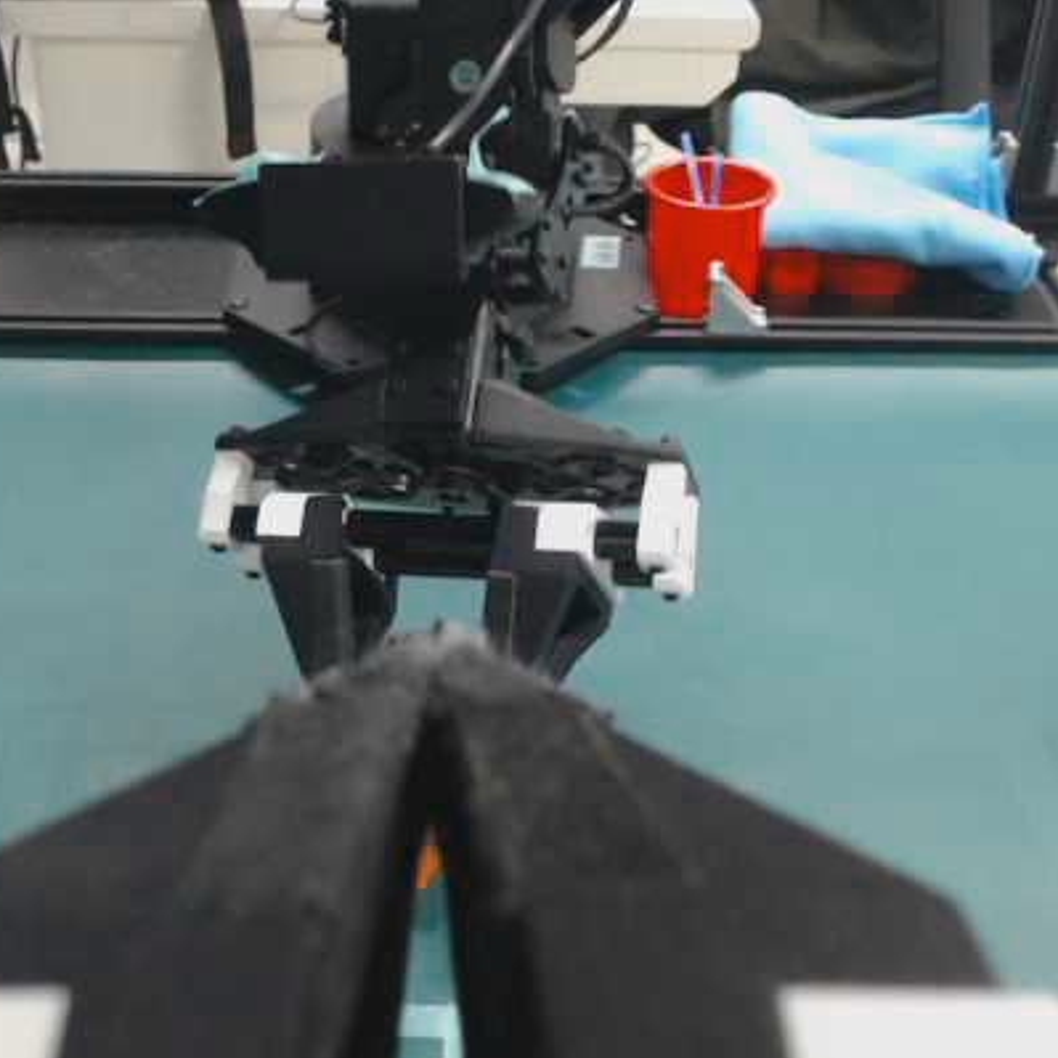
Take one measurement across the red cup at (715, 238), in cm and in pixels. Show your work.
True span: about 5.5 cm
Edges: (645, 238), (762, 238)
Span in pixels = 762 - 645 = 117 px
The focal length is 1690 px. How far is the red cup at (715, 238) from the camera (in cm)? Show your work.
Distance = focal length * true span / span in pixels = 1690 * 5.5 / 117 = 79.4 cm
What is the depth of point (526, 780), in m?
0.079
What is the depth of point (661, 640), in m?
0.606
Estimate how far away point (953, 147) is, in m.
0.904
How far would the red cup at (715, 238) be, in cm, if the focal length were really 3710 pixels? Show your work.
Distance = focal length * true span / span in pixels = 3710 * 5.5 / 117 = 174.4 cm
